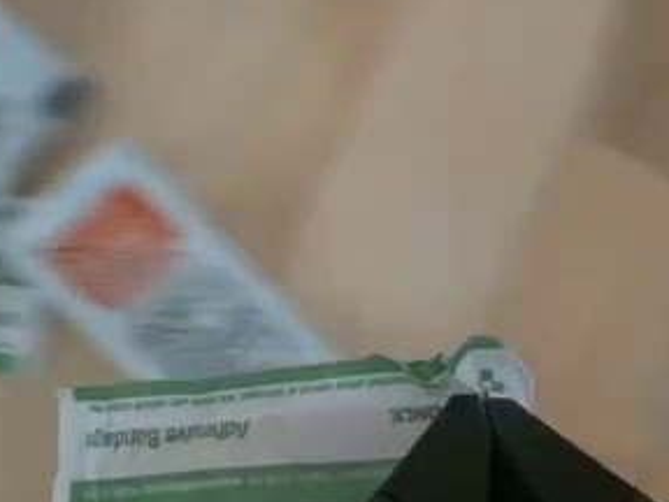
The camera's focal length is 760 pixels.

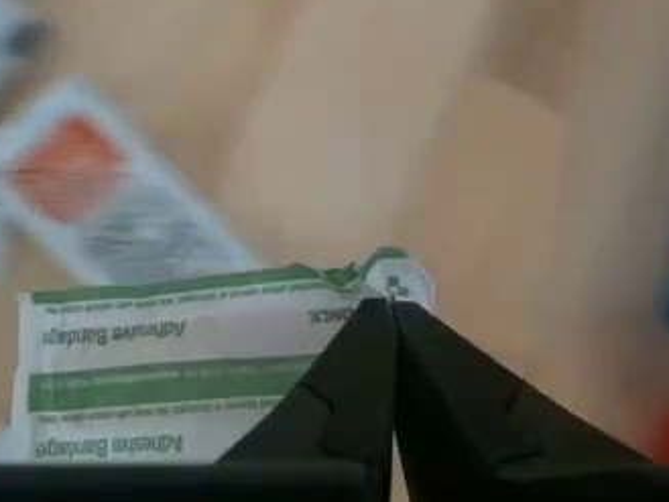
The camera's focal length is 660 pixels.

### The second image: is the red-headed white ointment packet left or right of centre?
Left.

